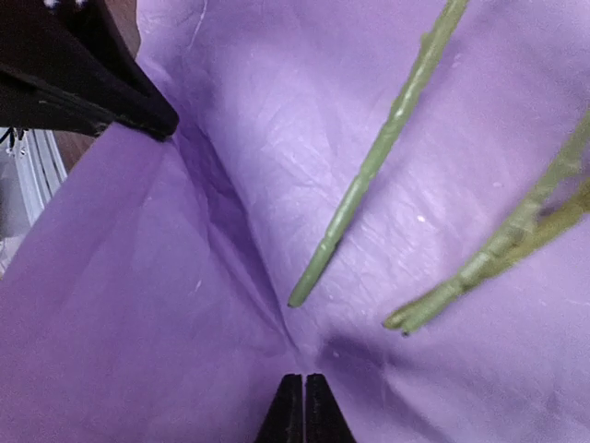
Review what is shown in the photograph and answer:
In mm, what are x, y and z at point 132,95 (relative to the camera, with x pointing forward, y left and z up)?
(85, 53, 40)

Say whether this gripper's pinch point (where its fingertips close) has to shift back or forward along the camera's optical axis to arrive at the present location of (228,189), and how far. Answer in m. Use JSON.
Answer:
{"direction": "forward", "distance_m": 0.028}

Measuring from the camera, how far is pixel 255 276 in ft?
0.387

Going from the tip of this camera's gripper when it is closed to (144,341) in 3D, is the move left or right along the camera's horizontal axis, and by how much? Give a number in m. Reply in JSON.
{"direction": "left", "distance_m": 0.050}

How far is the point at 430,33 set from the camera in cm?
7.8

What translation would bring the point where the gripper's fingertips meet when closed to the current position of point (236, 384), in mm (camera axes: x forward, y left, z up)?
(5, 24, -3)

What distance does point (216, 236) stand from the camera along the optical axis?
119 millimetres

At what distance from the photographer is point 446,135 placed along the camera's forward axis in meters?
0.080

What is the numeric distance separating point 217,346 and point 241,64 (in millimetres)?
106

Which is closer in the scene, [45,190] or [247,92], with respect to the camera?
[247,92]

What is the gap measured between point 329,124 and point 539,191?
0.067 metres

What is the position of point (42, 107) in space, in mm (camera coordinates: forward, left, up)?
(68, 77, 34)

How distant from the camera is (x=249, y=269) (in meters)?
0.118

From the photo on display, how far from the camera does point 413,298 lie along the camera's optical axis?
0.290 ft

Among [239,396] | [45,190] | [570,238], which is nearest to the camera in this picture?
[570,238]

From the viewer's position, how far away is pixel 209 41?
4.69 inches

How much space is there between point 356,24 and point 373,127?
0.037 meters

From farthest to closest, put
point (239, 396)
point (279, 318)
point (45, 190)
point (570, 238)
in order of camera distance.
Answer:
point (45, 190) > point (279, 318) > point (239, 396) > point (570, 238)

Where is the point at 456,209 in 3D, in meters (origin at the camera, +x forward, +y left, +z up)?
(0.081, -0.044, 0.003)

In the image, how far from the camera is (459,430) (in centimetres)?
8.1

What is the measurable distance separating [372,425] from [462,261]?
0.069 meters

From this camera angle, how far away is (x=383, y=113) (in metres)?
0.088

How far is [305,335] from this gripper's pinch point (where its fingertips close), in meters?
0.020

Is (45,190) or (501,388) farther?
(45,190)

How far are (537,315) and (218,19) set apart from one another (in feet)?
0.536
